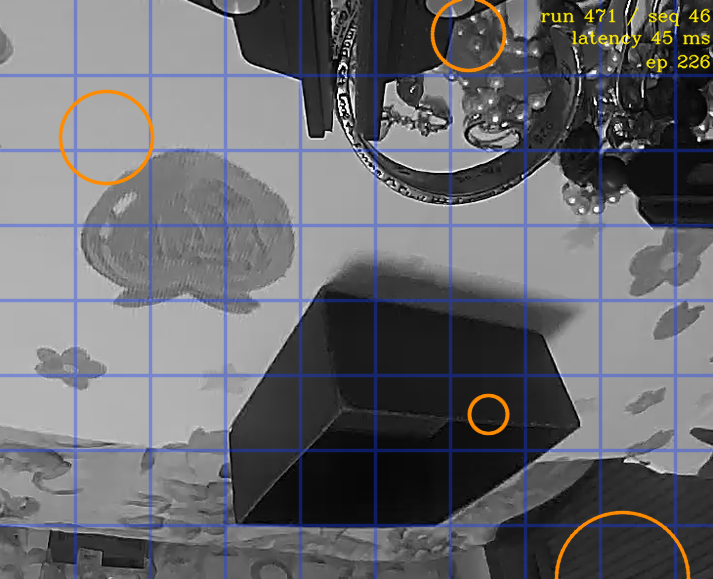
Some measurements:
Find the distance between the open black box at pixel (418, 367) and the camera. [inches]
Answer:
9.4 inches
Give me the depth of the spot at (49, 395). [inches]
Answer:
10.8 inches
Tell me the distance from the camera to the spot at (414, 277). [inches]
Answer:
9.9 inches
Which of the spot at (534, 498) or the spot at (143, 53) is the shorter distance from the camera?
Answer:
the spot at (143, 53)
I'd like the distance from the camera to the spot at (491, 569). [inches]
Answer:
87.1 inches
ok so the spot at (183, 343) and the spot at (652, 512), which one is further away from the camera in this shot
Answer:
the spot at (652, 512)
